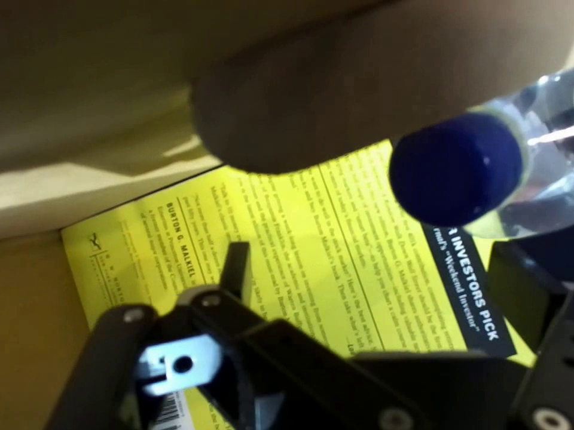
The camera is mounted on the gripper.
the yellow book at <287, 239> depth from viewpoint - 0.214 metres
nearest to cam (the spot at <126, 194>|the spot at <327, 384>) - the spot at <327, 384>
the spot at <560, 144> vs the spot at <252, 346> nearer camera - the spot at <252, 346>
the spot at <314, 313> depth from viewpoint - 0.210 metres
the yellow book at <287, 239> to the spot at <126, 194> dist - 0.077 metres
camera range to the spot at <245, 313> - 0.109 metres
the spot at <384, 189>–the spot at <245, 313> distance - 0.119 metres
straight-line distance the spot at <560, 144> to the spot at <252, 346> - 0.104 metres
